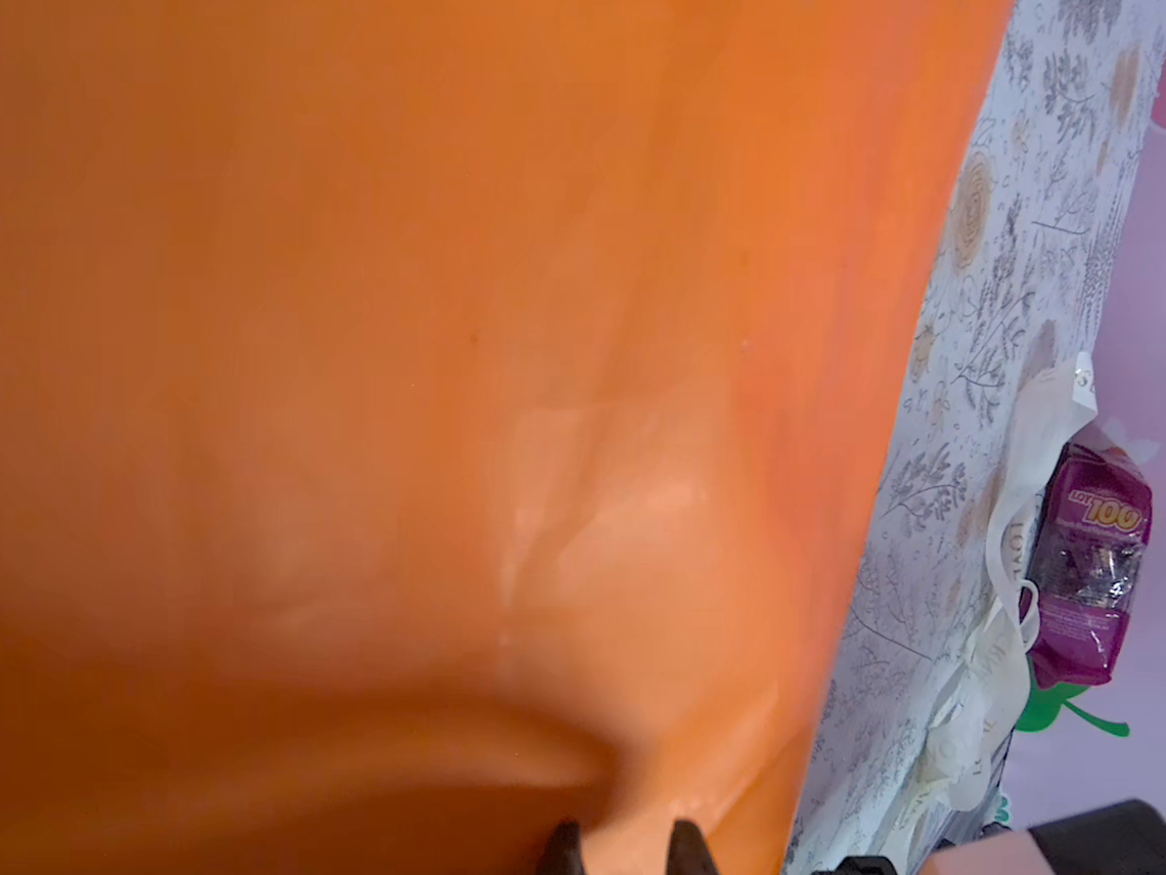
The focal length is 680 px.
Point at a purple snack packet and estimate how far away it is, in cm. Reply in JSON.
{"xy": [1091, 538], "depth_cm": 49.9}
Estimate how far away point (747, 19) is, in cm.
6.8
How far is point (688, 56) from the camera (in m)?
0.064
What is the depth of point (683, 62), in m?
0.064
